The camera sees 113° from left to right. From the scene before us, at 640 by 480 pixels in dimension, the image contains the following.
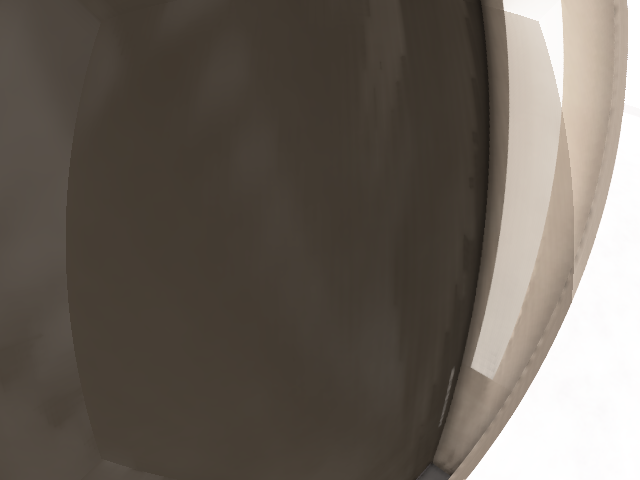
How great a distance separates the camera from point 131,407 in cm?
16.0

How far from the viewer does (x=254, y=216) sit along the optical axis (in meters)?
0.18

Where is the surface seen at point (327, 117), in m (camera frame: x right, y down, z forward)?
(0.005, -0.074, 0.187)

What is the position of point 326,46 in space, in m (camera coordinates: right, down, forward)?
(0.004, -0.113, 0.167)

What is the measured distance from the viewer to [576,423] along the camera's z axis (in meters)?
1.36

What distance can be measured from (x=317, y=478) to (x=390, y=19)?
0.56m

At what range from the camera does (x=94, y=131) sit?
0.351ft

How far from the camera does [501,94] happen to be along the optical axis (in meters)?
0.32

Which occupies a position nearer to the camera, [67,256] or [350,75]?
[67,256]

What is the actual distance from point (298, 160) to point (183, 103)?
0.08m

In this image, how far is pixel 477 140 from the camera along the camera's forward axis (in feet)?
1.12

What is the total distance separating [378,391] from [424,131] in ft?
1.08

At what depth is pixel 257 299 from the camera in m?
0.20

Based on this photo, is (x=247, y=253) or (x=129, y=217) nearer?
(x=129, y=217)

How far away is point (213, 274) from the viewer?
17.3 centimetres

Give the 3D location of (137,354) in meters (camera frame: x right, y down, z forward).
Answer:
(-0.102, 0.064, 0.154)

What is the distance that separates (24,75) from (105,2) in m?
0.04

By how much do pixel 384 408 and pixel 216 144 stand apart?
1.490 feet

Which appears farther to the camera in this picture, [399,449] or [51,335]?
[399,449]

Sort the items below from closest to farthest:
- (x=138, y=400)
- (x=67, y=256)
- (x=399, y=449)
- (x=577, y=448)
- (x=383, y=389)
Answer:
(x=67, y=256) → (x=138, y=400) → (x=383, y=389) → (x=399, y=449) → (x=577, y=448)

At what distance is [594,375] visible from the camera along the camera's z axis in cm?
153.9

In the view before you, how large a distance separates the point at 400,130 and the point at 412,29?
3.30 inches

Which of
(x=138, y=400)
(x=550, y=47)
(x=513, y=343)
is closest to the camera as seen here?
(x=138, y=400)
